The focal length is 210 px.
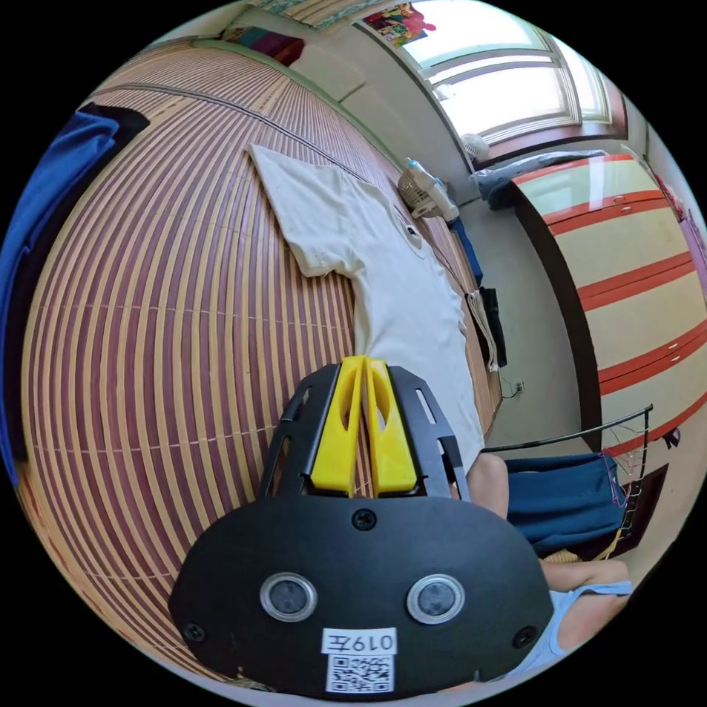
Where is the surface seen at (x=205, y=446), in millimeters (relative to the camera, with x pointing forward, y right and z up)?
(96, -86, -53)

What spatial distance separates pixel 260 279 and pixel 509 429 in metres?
1.929

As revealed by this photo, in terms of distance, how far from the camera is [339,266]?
213mm

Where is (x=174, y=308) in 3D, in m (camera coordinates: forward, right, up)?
(0.101, -0.111, 0.028)

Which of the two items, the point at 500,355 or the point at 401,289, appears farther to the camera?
the point at 500,355

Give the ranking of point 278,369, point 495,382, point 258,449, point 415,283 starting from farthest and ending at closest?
1. point 495,382
2. point 415,283
3. point 278,369
4. point 258,449

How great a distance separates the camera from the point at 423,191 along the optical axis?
2.236ft

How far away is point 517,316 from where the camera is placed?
4.509ft

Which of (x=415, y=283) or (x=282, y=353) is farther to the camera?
(x=415, y=283)

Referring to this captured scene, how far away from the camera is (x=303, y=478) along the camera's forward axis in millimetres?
61

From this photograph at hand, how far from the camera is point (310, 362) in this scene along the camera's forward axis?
17.5 cm

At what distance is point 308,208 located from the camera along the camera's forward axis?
0.716ft

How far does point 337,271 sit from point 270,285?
84 mm

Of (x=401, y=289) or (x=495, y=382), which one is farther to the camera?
(x=495, y=382)

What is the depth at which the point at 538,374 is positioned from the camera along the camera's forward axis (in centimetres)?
123.6

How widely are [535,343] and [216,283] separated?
1.900 metres

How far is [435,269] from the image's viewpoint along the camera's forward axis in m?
0.601

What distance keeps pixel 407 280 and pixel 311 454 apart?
0.372 meters

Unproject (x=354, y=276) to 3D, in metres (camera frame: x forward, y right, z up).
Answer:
(0.230, 0.001, 0.088)

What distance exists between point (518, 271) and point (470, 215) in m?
0.737

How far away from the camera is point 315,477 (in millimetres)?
61

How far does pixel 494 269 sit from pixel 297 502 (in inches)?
80.58

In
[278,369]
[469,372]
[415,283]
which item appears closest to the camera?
[278,369]
